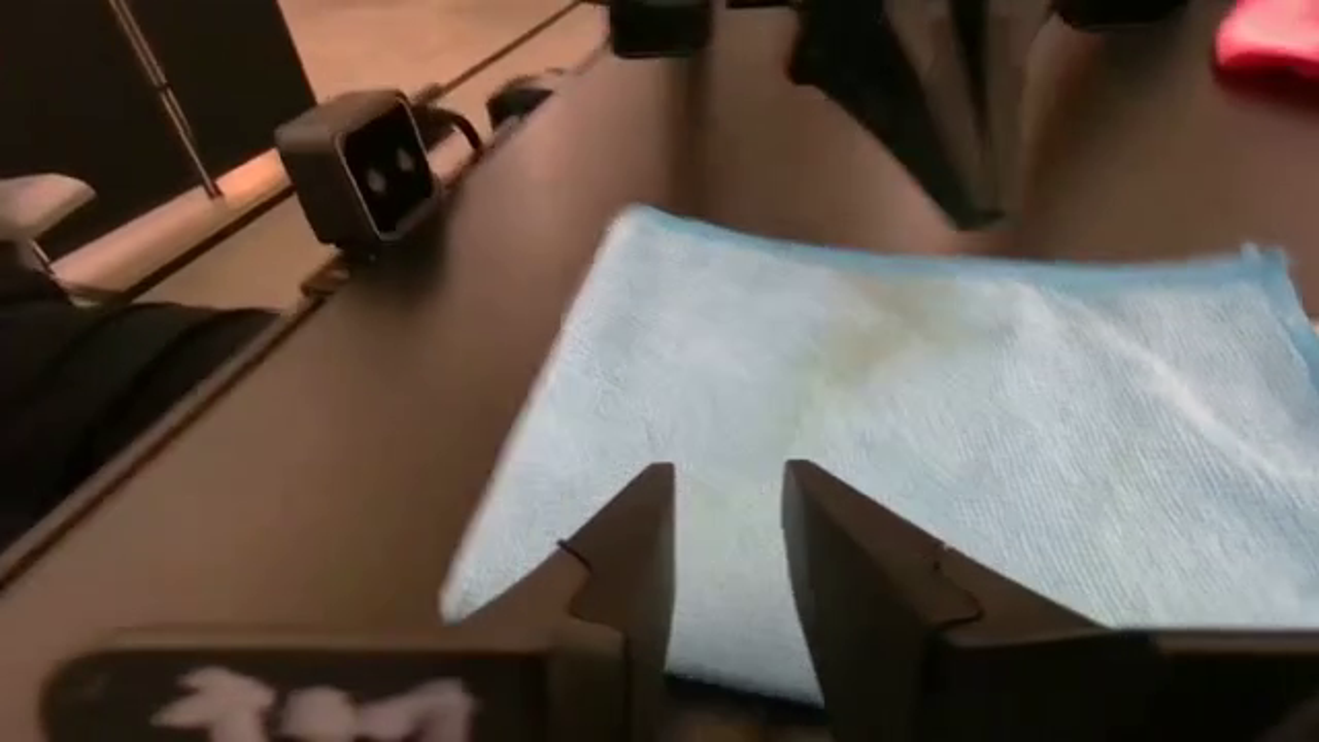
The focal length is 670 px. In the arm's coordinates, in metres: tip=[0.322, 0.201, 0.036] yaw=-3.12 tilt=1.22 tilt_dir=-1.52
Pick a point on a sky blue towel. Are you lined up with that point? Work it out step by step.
Sky blue towel: pixel (1064, 409)
Spot straight below the gripper: (728, 634)
Gap right in the picture ≈ 0.096 m
Gap up in the picture ≈ 0.062 m
Picture right, in the arm's axes = (cos(yaw), sin(yaw)) = (cos(-3.12), sin(-3.12)) = (-1.000, -0.022)
Picture up, in the arm's axes = (-sin(yaw), cos(yaw)) = (0.022, -1.000)
Move = gap right × picture right + gap up × picture up = 0.096 × (-1.000, -0.022) + 0.062 × (0.022, -1.000) = (-0.095, -0.064) m
Goal = tip + move = (0.322, 0.201) + (-0.095, -0.064) = (0.227, 0.137) m
Length of the move = √((-0.095)² + (-0.064)²) = 0.115 m
Lined up (within 0.02 m)? 0.115 ≥ 0.02, so no
